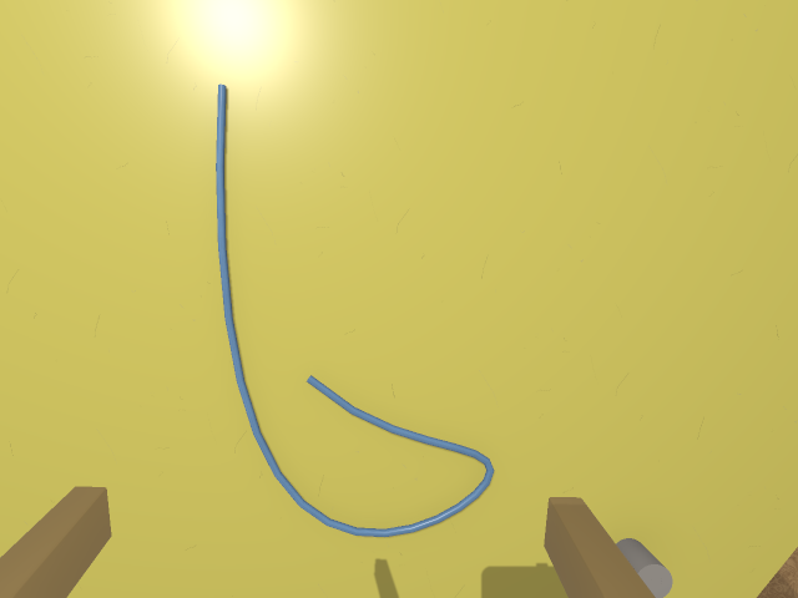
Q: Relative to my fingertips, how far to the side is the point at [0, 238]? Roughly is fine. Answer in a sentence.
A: Seen from the wrist camera, the point at [0, 238] is offset from the fingertips by 25 cm left.
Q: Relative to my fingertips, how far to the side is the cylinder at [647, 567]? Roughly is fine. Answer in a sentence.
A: Seen from the wrist camera, the cylinder at [647, 567] is offset from the fingertips by 20 cm right.
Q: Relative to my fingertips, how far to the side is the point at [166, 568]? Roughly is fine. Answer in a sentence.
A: Seen from the wrist camera, the point at [166, 568] is offset from the fingertips by 14 cm left.
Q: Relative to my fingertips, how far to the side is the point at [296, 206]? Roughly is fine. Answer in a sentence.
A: Seen from the wrist camera, the point at [296, 206] is offset from the fingertips by 4 cm left.
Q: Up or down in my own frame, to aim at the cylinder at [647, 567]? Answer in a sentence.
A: Seen from the hand camera, aiming at the cylinder at [647, 567] calls for a shift down.
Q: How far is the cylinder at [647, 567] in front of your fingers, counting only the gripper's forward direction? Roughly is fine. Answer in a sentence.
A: The approach-axis offset between the TCP and the cylinder at [647, 567] is 21 cm.
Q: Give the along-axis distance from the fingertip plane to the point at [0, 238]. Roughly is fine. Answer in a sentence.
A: The forward distance from the fingertips along the gripper's axis to the point at [0, 238] is 27 cm.
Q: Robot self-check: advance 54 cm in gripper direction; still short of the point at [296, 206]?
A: no
